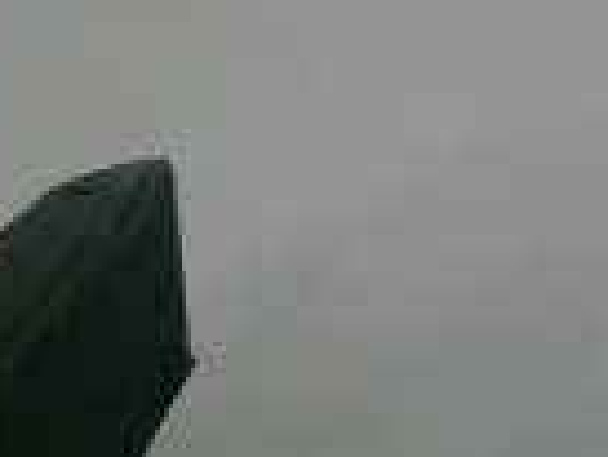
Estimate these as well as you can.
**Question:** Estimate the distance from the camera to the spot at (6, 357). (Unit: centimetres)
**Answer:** 7.1

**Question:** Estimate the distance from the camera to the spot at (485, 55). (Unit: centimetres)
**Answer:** 18.8

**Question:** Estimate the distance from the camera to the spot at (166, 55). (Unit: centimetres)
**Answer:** 19.2

